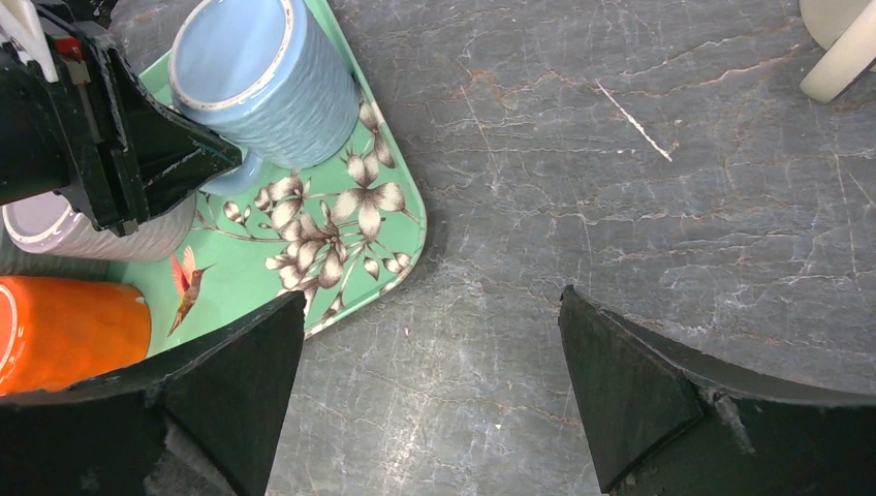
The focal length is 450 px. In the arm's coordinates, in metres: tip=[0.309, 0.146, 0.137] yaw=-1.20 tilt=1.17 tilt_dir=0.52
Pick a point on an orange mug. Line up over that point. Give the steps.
Orange mug: pixel (74, 322)
Spot straight below the gripper: (507, 328)
Offset right in the image ≈ -0.297 m
Offset up in the image ≈ 0.008 m
Image right, in the arm's axes = (cos(yaw), sin(yaw)) = (cos(-1.20), sin(-1.20)) = (0.362, -0.932)
Image up, in the arm's axes = (-sin(yaw), cos(yaw)) = (0.932, 0.362)
Move = offset right × image right + offset up × image up = -0.297 × (0.362, -0.932) + 0.008 × (0.932, 0.362) = (-0.100, 0.280) m
Goal = tip + move = (0.309, 0.146) + (-0.100, 0.280) = (0.209, 0.426) m
Length of the move = √((-0.100)² + 0.280²) = 0.297 m
Lined up before moving (within 0.02 m)? 0.297 ≥ 0.02, so no
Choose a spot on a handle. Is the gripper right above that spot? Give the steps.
Handle: pixel (847, 61)
Spot straight below the gripper: (507, 328)
Offset right in the image ≈ 0.151 m
Offset up in the image ≈ 0.089 m
Image right, in the arm's axes = (cos(yaw), sin(yaw)) = (cos(-1.20), sin(-1.20)) = (0.362, -0.932)
Image up, in the arm's axes = (-sin(yaw), cos(yaw)) = (0.932, 0.362)
Move = offset right × image right + offset up × image up = 0.151 × (0.362, -0.932) + 0.089 × (0.932, 0.362) = (0.138, -0.109) m
Goal = tip + move = (0.309, 0.146) + (0.138, -0.109) = (0.447, 0.037) m
Length of the move = √(0.138² + (-0.109)²) = 0.176 m
Lined up (within 0.02 m)? 0.176 ≥ 0.02, so no
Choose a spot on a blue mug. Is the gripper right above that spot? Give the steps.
Blue mug: pixel (262, 85)
Spot straight below the gripper: (507, 328)
Offset right in the image ≈ -0.114 m
Offset up in the image ≈ 0.132 m
Image right, in the arm's axes = (cos(yaw), sin(yaw)) = (cos(-1.20), sin(-1.20)) = (0.362, -0.932)
Image up, in the arm's axes = (-sin(yaw), cos(yaw)) = (0.932, 0.362)
Move = offset right × image right + offset up × image up = -0.114 × (0.362, -0.932) + 0.132 × (0.932, 0.362) = (0.082, 0.154) m
Goal = tip + move = (0.309, 0.146) + (0.082, 0.154) = (0.391, 0.300) m
Length of the move = √(0.082² + 0.154²) = 0.174 m
Lined up (within 0.02 m)? 0.174 ≥ 0.02, so no
